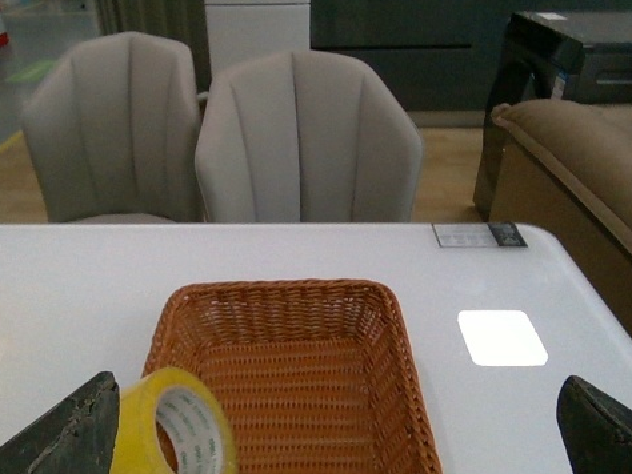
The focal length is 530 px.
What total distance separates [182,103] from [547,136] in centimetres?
91.2

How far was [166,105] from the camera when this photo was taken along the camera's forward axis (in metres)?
1.305

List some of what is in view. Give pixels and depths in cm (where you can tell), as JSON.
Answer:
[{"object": "basket", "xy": [310, 297], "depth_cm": 57.2}, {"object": "tape", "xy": [171, 469]}]

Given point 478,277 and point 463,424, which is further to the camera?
point 478,277

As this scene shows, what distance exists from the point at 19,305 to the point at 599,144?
1200mm

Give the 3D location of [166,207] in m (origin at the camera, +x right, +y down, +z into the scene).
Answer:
(-0.404, -0.080, 1.422)

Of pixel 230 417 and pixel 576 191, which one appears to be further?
pixel 576 191

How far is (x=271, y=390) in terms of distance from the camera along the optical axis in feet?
1.699

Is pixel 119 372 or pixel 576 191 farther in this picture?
pixel 576 191

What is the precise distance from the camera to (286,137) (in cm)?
116.4

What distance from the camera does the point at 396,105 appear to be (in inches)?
44.14

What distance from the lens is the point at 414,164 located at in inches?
43.23

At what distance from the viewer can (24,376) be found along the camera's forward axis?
55.4 cm

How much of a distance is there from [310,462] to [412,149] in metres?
0.769

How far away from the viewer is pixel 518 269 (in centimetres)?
75.8

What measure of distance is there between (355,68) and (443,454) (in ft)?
2.876

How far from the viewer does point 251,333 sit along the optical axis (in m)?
0.580

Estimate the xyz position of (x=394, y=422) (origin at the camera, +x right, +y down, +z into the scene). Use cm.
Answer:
(6.7, 16.0, 45.0)
